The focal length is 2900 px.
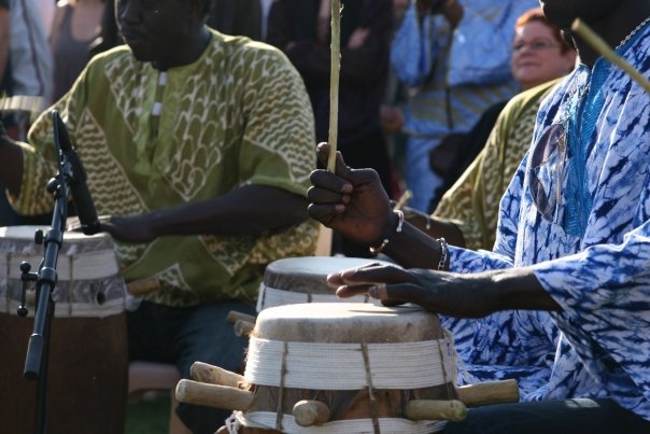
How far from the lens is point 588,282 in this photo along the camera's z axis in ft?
17.9

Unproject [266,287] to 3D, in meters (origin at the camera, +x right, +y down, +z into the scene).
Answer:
(-0.17, 0.20, 8.24)

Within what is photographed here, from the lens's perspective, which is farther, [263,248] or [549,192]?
[263,248]

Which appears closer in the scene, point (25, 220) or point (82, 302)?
point (82, 302)

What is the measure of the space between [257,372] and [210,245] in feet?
13.4

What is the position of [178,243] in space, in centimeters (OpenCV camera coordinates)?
(-49, 9, 968)

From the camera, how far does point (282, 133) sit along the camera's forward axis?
9.45 m

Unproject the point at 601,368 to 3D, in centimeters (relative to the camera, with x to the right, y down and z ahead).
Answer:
(57, 31, 594)

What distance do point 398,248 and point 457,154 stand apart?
18.1 feet

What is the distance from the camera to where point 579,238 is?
6.12 meters

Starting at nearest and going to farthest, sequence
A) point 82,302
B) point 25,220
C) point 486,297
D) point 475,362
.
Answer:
point 486,297 → point 475,362 → point 82,302 → point 25,220

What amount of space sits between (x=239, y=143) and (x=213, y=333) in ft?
2.67

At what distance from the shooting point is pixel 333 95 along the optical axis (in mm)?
5926

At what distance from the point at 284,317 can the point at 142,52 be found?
13.9 ft

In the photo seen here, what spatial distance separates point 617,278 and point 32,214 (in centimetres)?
506

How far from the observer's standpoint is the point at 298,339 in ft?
18.0

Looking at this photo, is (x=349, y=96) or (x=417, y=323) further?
(x=349, y=96)

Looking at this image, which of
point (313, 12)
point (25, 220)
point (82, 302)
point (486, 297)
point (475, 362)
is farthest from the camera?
point (313, 12)

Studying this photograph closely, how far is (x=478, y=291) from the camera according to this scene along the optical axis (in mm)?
5516

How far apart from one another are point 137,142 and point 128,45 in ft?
1.08

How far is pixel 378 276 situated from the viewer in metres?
5.57

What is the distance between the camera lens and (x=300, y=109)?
9609 mm

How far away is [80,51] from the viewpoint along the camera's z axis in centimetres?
1502
